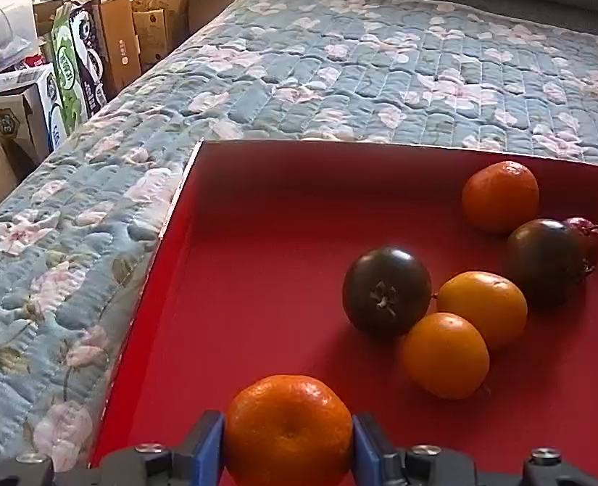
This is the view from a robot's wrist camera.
how far apart the tangerine located at (288, 440) and the red tray located at (215, 277)
I need it in mm. Answer: 124
Please report the distance between the lens and the red tray located at (215, 277). I need it in mm. Answer: 245
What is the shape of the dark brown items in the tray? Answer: The dark brown items are roughly spherical.
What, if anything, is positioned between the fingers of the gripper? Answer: An orange, tangerine-like fruit
Estimate depth: the tangerine located at (288, 440). I need it in mm. Answer: 131
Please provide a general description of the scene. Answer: A shallow red tray or box rests on a quilted, floral-patterned cover and contains several rounded, fruit-like items in orange and dark brown. A gripper with blue-lined fingers is visible at the bottom edge of the image. Boxes and other assorted items stand in the upper left background.
